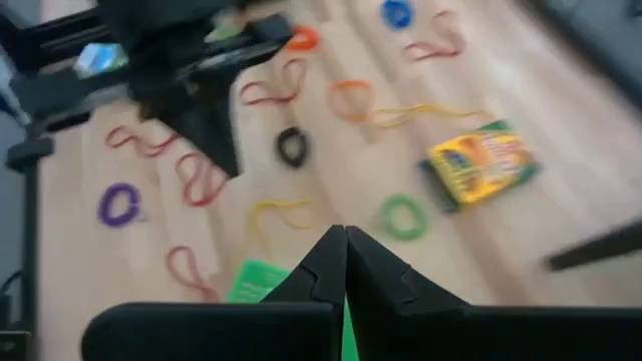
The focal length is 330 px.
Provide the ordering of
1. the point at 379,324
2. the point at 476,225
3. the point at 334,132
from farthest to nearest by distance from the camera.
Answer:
the point at 334,132, the point at 476,225, the point at 379,324

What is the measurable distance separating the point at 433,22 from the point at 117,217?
1.655ft

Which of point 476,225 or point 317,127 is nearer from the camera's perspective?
point 476,225

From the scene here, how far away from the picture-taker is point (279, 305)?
0.04m

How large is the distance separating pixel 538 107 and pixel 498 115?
2.06 inches

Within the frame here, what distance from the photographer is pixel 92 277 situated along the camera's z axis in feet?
1.16

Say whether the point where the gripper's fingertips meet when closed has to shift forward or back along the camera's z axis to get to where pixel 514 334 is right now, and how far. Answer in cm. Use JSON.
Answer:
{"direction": "back", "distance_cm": 7.4}

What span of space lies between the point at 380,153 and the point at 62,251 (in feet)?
1.27

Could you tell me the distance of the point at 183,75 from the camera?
0.21 meters

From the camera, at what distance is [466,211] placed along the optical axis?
353 mm

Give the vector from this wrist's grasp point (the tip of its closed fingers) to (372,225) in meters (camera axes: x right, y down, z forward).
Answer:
(0.049, 0.028, 0.246)

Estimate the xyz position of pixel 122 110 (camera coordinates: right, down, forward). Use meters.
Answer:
(-0.273, -0.100, 0.450)

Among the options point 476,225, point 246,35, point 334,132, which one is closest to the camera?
point 246,35

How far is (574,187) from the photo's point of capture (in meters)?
0.35

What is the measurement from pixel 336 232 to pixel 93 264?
374 millimetres

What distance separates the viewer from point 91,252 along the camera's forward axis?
14.39 inches

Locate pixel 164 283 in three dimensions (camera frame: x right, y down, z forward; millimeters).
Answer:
(-165, 108, 345)

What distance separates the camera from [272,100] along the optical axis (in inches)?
17.23

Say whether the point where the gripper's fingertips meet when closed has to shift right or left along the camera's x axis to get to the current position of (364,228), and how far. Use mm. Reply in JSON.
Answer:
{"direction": "right", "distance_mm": 40}

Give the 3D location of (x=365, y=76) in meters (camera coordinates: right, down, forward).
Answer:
(0.065, -0.145, 0.444)

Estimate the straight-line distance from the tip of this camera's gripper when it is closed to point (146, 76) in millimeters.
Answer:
165

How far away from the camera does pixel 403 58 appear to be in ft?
1.49

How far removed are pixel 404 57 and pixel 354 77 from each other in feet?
0.26

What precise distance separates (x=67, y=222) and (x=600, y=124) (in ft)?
2.13

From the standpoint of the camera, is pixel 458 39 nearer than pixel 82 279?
No

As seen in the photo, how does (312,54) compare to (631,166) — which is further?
(312,54)

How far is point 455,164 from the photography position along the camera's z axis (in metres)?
0.35
